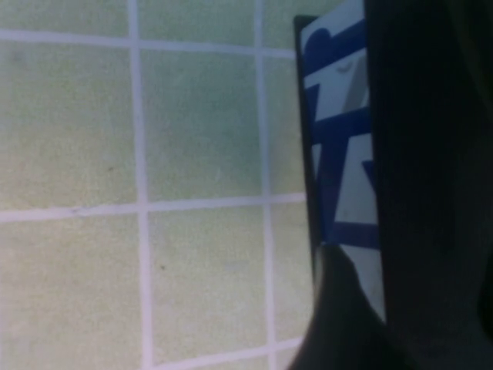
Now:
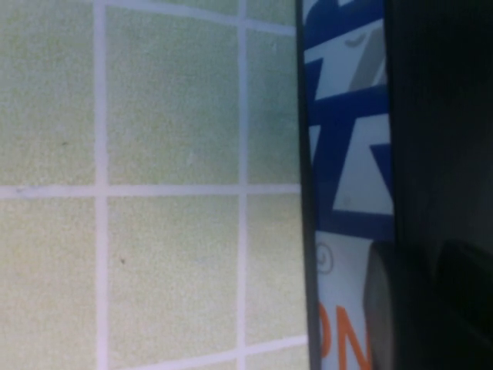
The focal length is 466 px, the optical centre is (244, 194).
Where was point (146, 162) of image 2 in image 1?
[179, 180]
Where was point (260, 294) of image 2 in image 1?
[287, 294]
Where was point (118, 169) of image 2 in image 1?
[155, 188]
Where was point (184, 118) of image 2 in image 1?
[211, 140]
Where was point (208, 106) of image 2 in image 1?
[231, 128]
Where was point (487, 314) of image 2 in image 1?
on the gripper
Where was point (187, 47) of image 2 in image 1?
[211, 78]
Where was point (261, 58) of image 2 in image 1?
[277, 81]
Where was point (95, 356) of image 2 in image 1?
[143, 351]
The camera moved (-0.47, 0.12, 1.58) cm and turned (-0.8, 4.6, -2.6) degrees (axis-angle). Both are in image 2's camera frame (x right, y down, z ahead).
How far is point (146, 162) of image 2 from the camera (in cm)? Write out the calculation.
Same point in image 1: (179, 180)
Lens distortion: small
Without the rotation = (179, 180) rotated by (0.8, -4.6, 2.6) degrees = (141, 169)
Parallax in y = 169 - 162 = 7 px, too small to triangulate
Depth ≈ 12.6 cm
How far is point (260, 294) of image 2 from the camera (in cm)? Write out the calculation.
Same point in image 1: (287, 294)
Lens distortion: small
Without the rotation = (287, 294) rotated by (0.8, -4.6, 2.6) degrees = (245, 288)
Parallax in x = 245 - 260 = -15 px
Pixels from centre = 245 - 244 = 1 px
Depth = (focal length × move right - pixels from centre × move ahead) / parallax = (466 × (-0.47) - 1 × 1.58) / (-15) = (-219.02 - 1.58) / (-15) = -220.6 / (-15) = 14.7 cm
